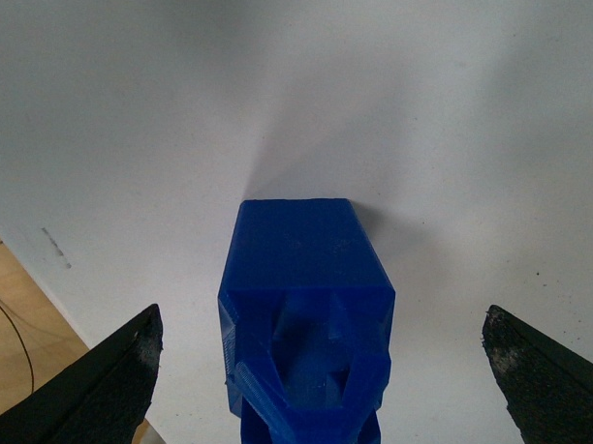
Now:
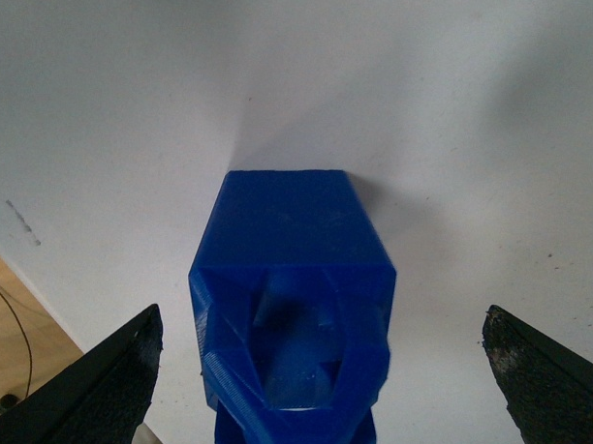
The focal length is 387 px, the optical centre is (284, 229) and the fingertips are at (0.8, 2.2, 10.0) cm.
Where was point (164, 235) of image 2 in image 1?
[184, 258]
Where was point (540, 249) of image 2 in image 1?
[528, 267]
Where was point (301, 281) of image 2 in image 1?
[313, 300]
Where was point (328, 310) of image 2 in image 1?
[337, 326]
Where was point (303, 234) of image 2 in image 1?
[314, 259]
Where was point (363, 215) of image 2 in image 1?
[366, 241]
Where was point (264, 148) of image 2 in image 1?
[275, 179]
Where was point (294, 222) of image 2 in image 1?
[305, 247]
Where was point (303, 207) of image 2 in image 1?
[313, 234]
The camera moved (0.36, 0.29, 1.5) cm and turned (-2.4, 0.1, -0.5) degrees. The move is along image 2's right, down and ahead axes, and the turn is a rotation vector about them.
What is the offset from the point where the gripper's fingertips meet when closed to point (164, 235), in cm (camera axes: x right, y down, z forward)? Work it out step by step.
In image 1: (184, 258)
Lens distortion: small
Without the rotation = (184, 258) rotated by (2.4, -0.1, 0.5) degrees = (183, 241)
Shift in x = 183 - 164 = 19 px
Pixels from centre = 183 - 284 = -101 px
Depth = (focal length × move right - pixels from centre × move ahead) / shift = (387 × 0.36 - (-101) × 1.5) / 19 = (139.32 - (-151.5)) / 19 = 290.82 / 19 = 15.3 cm
Right of the camera = (x - centre x) × depth / focal length = (164 - 284) × 15.3 / 387 = -4.7 cm
Down from the camera = (y - centre y) × depth / focal length = (235 - 229) × 15.3 / 387 = 0.2 cm
Offset = (right, down, depth) - fingertips = (-4.7, 0.2, 15.3) - (0.8, 2.2, 10.0) = (-5.5, -2.0, 5.3) cm
Between the fingers? no
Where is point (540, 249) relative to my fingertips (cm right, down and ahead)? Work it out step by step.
In image 1: (528, 267)
Lens distortion: small
Without the rotation = (528, 267) rotated by (2.4, -0.1, 0.5) degrees = (526, 253)
Shift in x = 526 - 540 = -14 px
Pixels from centre = 526 - 284 = 242 px
Depth = (focal length × move right - pixels from centre × move ahead) / shift = (387 × 0.36 - 242 × 1.5) / (-14) = (139.32 - 363) / (-14) = -223.68 / (-14) = 16.0 cm
Right of the camera = (x - centre x) × depth / focal length = (540 - 284) × 16.0 / 387 = 10.6 cm
Down from the camera = (y - centre y) × depth / focal length = (249 - 229) × 16.0 / 387 = 0.8 cm
Offset = (right, down, depth) - fingertips = (10.6, 0.8, 16.0) - (0.8, 2.2, 10.0) = (9.8, -1.4, 6.0) cm
Between the fingers? no
